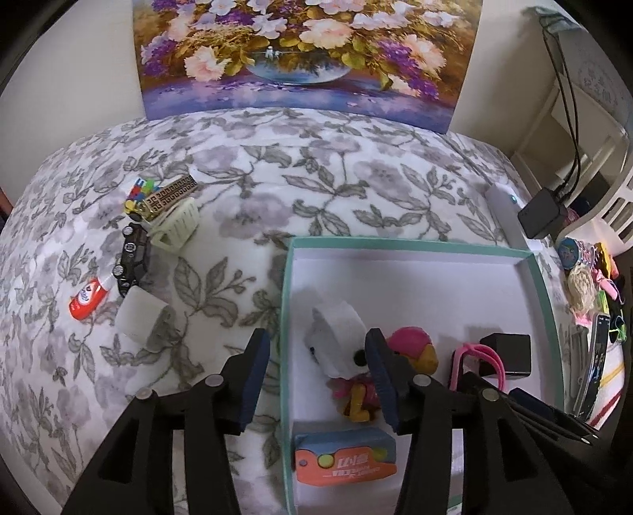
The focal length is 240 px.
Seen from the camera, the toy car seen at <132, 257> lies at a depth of 0.172 m.
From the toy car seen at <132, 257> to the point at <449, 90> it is 0.500 m.
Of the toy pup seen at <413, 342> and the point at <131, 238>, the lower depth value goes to the toy pup seen at <413, 342>.
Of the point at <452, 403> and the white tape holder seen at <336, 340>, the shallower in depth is the point at <452, 403>.
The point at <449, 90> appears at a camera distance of 0.279 m.
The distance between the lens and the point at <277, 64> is 0.276 m.
